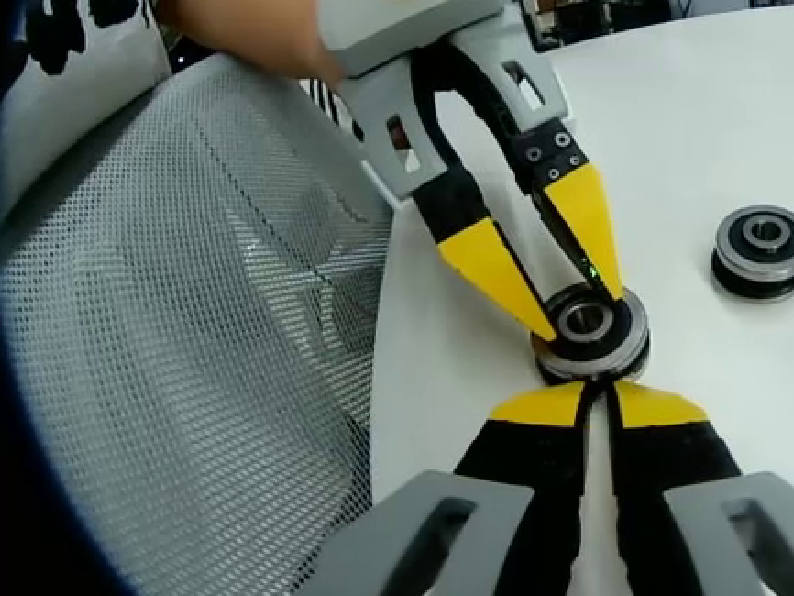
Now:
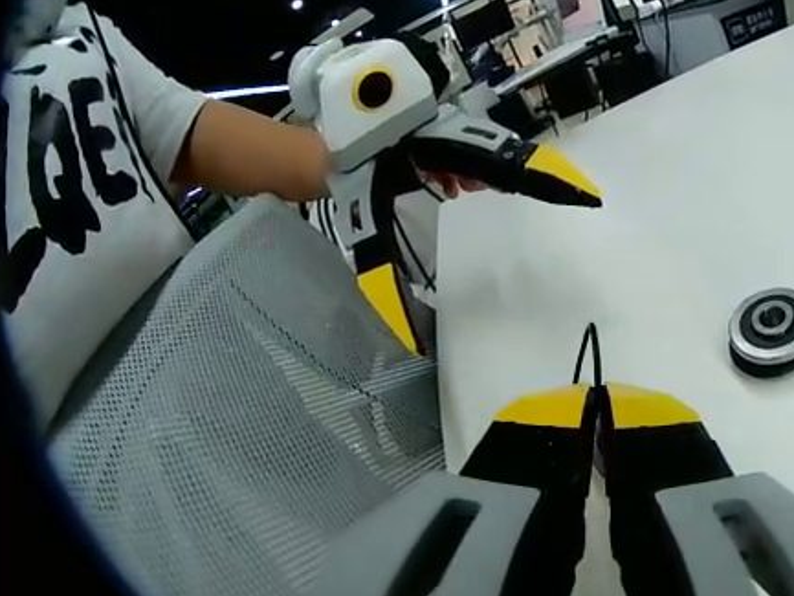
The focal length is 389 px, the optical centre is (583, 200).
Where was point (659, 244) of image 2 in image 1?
[651, 153]
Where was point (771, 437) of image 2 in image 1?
[747, 367]
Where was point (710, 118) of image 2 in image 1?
[724, 57]
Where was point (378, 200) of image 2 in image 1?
moved
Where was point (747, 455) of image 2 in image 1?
[718, 382]
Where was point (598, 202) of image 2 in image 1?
moved
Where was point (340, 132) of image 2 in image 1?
moved
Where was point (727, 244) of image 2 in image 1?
[723, 166]
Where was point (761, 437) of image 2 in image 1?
[737, 365]
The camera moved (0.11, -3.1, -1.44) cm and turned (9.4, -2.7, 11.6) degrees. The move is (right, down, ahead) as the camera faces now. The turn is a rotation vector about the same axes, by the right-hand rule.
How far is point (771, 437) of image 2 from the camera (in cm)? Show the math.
In image 1: (747, 367)
Lens distortion: too large to triangulate
Estimated depth ≈ 12.3 cm
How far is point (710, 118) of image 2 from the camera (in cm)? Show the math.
In image 1: (724, 57)
Lens distortion: too large to triangulate
Estimated depth ≈ 43.6 cm
